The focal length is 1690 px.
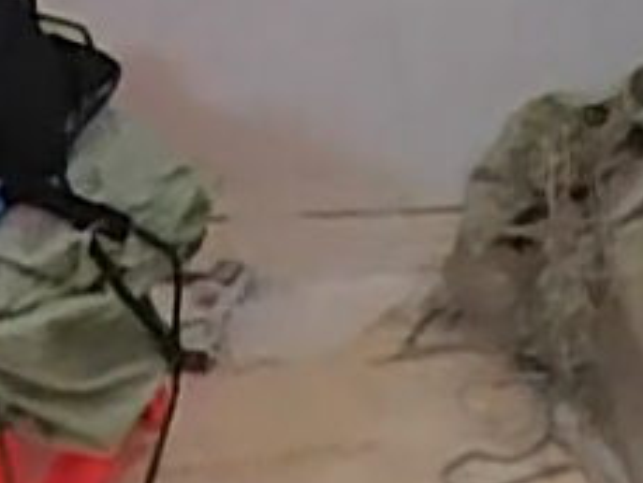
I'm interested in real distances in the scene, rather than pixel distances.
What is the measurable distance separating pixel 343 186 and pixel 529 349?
29.0 centimetres

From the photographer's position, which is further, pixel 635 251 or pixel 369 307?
pixel 369 307

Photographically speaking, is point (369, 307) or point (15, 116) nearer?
point (15, 116)

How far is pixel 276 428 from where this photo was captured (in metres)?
1.20

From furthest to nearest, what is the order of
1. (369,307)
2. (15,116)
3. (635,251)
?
(369,307) > (635,251) > (15,116)

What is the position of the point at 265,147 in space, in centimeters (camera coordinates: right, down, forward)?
(-4.7, -7.8, 140.1)

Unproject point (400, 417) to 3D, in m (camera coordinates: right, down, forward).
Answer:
(0.056, 0.126, 1.227)

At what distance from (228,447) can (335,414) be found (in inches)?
3.47

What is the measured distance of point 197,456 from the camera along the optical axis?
1165 mm

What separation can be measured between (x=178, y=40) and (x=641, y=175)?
0.37m

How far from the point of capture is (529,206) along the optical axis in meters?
1.28

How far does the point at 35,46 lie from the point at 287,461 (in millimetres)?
404

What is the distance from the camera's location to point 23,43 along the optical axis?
89.5 cm

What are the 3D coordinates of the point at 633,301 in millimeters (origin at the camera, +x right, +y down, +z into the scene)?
(210, 40, 1154)

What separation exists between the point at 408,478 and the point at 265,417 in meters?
0.11

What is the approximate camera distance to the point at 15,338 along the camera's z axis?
884 mm

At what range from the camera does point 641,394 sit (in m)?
1.16

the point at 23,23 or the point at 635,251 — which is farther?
the point at 635,251

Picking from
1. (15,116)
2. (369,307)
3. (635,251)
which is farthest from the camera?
(369,307)

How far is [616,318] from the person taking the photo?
3.828 feet

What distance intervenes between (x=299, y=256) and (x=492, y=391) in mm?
294

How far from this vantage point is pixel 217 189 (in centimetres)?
140.3

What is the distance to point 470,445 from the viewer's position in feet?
3.94
